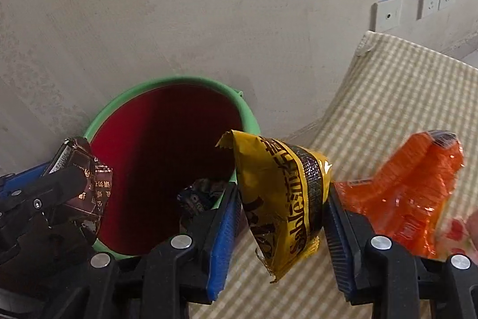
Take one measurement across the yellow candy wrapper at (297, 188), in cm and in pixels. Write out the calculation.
Actual span ≈ 3.7 cm
Opposite edges: (244, 209), (330, 176)
Apparent span = √((330 − 244)² + (209 − 176)²) = 92 px
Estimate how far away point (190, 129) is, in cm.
40.3
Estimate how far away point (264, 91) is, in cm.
56.6
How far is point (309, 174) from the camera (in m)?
0.098
